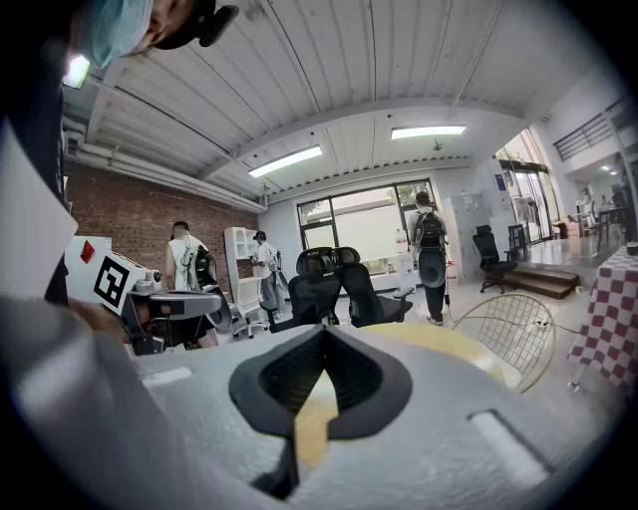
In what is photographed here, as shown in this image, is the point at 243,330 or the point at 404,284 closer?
the point at 243,330

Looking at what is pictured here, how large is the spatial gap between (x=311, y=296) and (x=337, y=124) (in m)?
2.16

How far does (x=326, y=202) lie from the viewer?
152.18 inches

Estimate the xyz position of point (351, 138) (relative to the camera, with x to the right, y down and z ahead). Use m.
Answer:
(0.531, -1.958, 2.224)

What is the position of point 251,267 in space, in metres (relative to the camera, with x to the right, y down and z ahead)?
(-1.755, 0.396, 3.623)

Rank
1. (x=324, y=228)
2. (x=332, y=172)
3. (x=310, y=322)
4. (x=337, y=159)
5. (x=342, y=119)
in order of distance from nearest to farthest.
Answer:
(x=310, y=322) < (x=342, y=119) < (x=337, y=159) < (x=332, y=172) < (x=324, y=228)

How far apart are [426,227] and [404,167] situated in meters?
2.40

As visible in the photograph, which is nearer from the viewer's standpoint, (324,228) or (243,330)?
(243,330)

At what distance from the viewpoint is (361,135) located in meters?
2.15

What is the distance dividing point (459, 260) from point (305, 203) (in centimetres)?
397.4

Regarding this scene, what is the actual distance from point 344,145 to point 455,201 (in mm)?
2578

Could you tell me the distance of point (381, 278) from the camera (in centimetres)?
328.6

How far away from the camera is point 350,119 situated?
1.59 metres

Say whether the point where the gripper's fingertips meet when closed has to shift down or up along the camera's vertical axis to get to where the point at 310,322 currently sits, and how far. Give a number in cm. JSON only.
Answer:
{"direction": "down", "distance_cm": 50.1}

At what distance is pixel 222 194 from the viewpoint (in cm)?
278.9

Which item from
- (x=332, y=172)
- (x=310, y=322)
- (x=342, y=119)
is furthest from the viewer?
(x=332, y=172)

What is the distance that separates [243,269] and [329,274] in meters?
3.01

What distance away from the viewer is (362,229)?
3684mm

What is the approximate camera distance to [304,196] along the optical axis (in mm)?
3872

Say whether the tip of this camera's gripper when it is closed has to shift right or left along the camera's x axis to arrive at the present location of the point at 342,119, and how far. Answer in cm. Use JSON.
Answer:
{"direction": "right", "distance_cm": 29.0}

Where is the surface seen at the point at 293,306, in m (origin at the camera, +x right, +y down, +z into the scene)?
(-0.186, 0.374, 0.991)

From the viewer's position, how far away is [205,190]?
243.7cm

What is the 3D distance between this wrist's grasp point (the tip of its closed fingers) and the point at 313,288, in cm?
95.6

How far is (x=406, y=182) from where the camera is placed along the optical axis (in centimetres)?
340.9

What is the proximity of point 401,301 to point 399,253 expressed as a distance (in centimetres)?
199.3

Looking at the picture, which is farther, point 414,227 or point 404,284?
point 404,284

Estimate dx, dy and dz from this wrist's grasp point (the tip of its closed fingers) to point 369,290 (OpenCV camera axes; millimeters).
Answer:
(397, 256, 1050)
